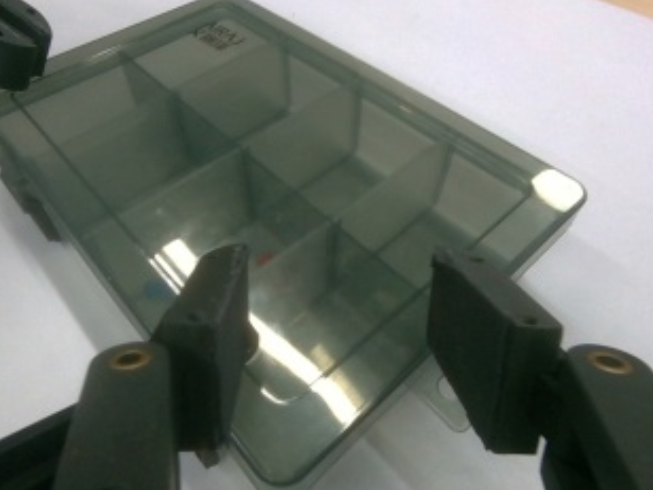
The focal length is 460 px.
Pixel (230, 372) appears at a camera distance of 0.08 metres.
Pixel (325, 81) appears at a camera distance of 0.22 metres.
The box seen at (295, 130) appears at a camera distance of 0.18 metres.
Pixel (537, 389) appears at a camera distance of 0.07 metres.
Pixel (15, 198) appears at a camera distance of 0.17 metres.
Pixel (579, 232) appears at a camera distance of 0.20 metres.
